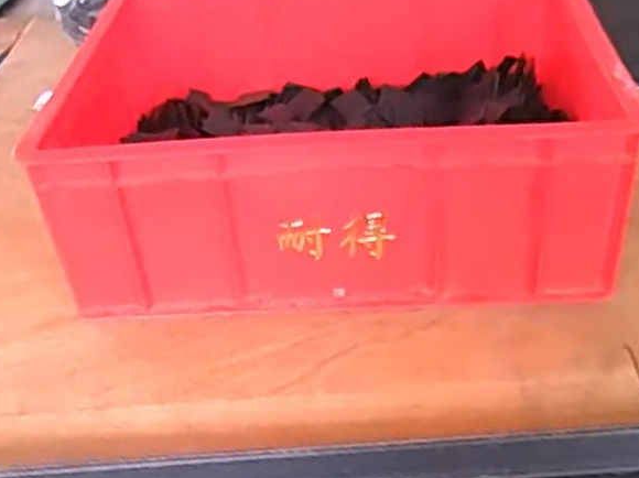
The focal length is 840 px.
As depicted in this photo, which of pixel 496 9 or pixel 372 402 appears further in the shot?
pixel 496 9

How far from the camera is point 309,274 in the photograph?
59.1 cm

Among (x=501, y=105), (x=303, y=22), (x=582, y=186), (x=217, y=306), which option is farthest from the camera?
(x=303, y=22)

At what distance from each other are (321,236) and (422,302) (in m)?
0.093

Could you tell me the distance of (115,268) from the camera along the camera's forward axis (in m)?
0.591

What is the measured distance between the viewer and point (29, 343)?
2.011ft

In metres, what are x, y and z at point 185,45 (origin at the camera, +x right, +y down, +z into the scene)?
(-0.122, -0.177, 0.765)

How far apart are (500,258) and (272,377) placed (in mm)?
174

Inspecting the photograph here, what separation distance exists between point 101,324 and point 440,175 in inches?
10.53

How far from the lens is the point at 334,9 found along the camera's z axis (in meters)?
0.756

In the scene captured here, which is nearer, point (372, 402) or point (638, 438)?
point (638, 438)

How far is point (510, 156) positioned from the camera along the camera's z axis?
0.529 m

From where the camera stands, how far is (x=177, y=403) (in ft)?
1.812

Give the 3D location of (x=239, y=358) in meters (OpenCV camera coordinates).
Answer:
(-0.055, 0.082, 0.584)

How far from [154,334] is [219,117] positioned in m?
0.217

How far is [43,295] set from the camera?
0.653 metres

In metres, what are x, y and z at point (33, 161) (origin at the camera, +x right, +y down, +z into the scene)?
(-0.182, -0.050, 0.536)

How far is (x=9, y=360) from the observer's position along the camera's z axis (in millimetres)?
599

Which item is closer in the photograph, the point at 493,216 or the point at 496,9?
the point at 493,216

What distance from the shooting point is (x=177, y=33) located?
29.82 inches

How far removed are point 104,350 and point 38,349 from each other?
0.051 m

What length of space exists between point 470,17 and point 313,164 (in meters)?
0.290

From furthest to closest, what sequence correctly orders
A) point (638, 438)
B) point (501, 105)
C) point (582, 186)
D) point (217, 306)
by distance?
point (501, 105)
point (217, 306)
point (582, 186)
point (638, 438)
